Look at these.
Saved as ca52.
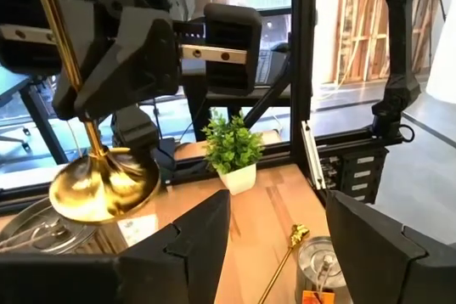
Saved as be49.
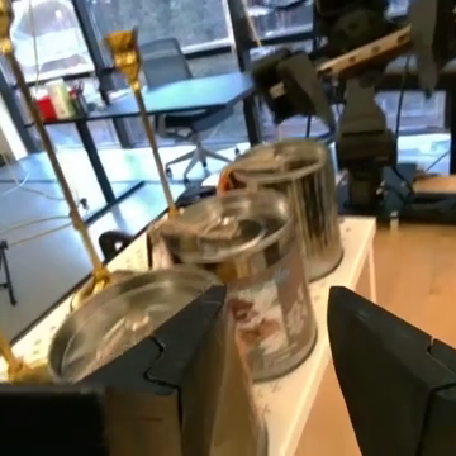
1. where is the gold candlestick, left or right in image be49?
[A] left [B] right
A
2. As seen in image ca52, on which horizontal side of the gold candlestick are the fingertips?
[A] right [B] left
B
